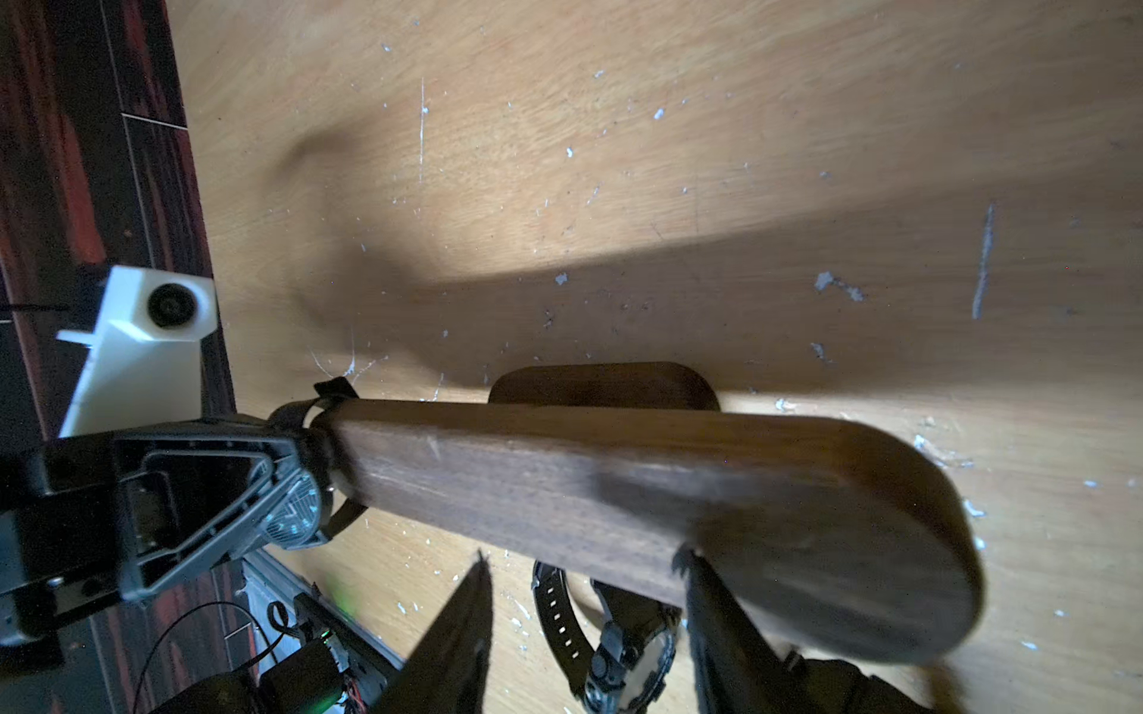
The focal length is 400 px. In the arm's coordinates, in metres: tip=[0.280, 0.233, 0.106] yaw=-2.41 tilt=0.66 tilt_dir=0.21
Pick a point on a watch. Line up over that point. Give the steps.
Watch: pixel (611, 657)
Where the gripper would land: (616, 544)
Error right in the picture ≈ -0.021 m
Error up in the picture ≈ -0.076 m
Picture right, in the arm's axes = (cos(yaw), sin(yaw)) = (cos(-2.41), sin(-2.41)) = (-0.744, -0.668)
Picture up, in the arm's axes = (-sin(yaw), cos(yaw)) = (0.668, -0.744)
Move = error right × picture right + error up × picture up = -0.021 × (-0.744, -0.668) + (-0.076) × (0.668, -0.744) = (-0.035, 0.071) m
New position = tip + move = (0.280, 0.233) + (-0.035, 0.071) = (0.245, 0.304) m
Length of the move = √((-0.035)² + 0.071²) = 0.079 m
Lined up before the move (within 0.02 m)? 0.079 ≥ 0.02, so no
